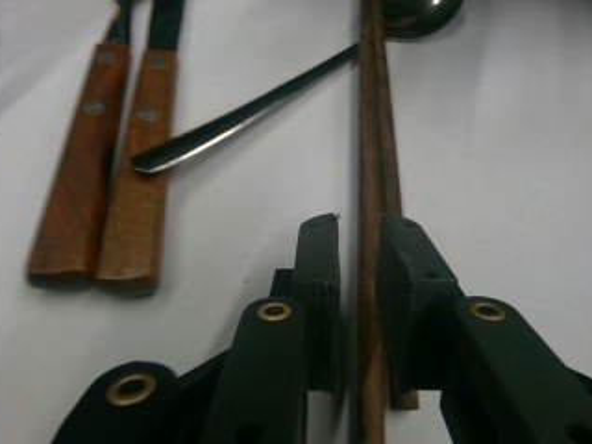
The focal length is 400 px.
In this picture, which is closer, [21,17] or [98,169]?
[98,169]

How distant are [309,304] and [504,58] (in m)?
0.18

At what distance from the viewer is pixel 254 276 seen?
122 mm

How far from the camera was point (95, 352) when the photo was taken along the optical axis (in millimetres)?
108

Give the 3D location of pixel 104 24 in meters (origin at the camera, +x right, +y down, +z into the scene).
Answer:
(-0.082, -0.085, 0.177)

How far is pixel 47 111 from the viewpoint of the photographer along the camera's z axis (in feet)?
0.49

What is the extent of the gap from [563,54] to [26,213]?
9.52 inches

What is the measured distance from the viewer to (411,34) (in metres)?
0.19

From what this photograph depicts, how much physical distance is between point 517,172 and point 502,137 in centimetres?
1.8

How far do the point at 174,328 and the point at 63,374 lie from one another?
0.03 m

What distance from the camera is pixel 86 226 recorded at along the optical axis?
0.375 ft

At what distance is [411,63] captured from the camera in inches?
7.11

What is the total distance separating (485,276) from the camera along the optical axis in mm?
127

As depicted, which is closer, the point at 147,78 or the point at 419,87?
the point at 147,78

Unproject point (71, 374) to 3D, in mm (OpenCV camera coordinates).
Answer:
(-57, 39, 105)

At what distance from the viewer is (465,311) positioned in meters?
0.07

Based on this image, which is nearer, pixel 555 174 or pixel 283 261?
pixel 283 261
